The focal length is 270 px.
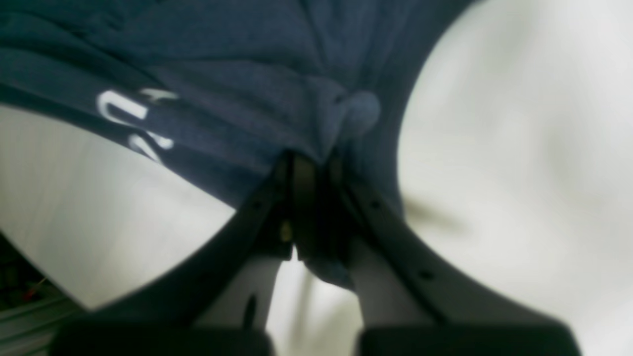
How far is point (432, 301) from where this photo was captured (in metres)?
0.051

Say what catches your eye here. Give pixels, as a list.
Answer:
- cloth [237, 74]
- lettering [126, 105]

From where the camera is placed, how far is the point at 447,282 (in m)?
0.056

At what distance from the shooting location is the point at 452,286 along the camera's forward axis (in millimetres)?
55

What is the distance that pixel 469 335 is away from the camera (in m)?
0.039

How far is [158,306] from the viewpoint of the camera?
50 mm

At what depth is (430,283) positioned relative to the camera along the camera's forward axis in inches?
2.20

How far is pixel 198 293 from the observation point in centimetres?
5.3

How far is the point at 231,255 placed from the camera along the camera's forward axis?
2.56 inches
